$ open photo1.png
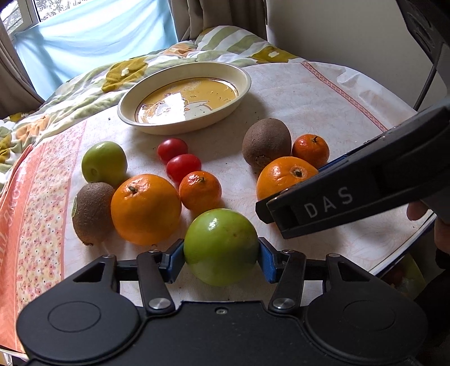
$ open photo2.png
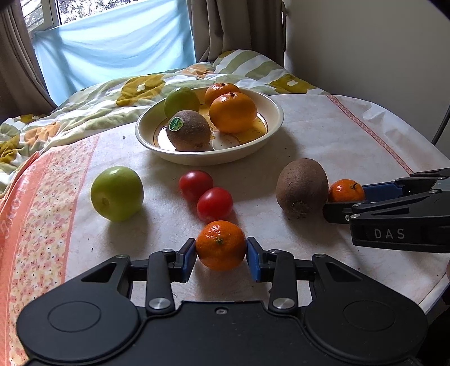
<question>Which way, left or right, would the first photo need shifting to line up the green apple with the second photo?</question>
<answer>left</answer>
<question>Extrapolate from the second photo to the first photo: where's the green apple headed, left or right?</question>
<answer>right</answer>
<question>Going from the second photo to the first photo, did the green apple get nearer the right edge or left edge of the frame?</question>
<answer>right edge</answer>
